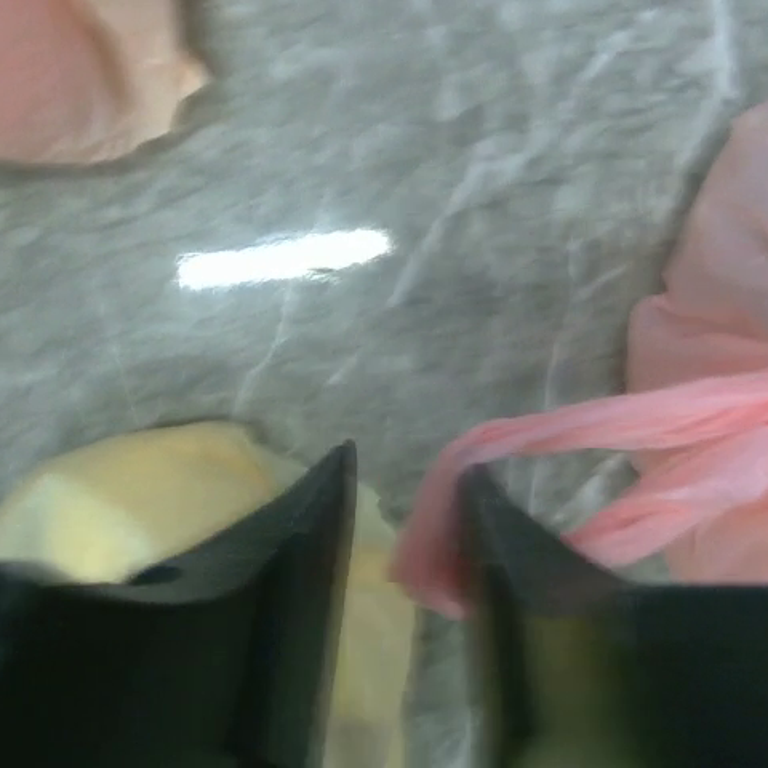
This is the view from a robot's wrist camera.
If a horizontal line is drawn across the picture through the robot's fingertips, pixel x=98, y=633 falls below it.
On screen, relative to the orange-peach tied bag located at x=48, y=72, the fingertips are lower.
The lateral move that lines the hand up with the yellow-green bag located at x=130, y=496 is 9.3 centimeters to the left.
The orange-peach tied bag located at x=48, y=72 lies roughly 18.1 centimeters from the fingertips.
